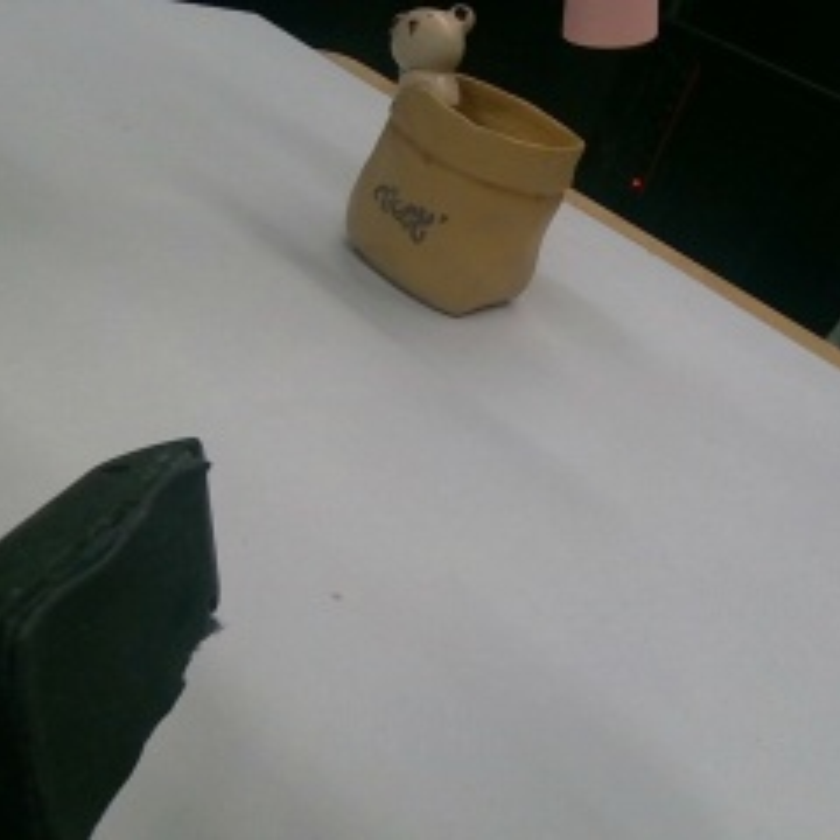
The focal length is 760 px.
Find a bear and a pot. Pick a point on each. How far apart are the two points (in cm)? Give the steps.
Bear: at (432, 47), depth ≈ 28.1 cm
Pot: at (456, 215), depth ≈ 29.3 cm
Difference across the image ≈ 6.0 cm
Depth difference = 29.3 − 28.1 = 1.2 cm
Straight-line distance = √(difference across the image² + depth difference²) = √(6.0² + 1.2²) = 6.1 cm
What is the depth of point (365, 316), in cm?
29.5
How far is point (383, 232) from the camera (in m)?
0.313
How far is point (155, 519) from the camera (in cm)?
7.5
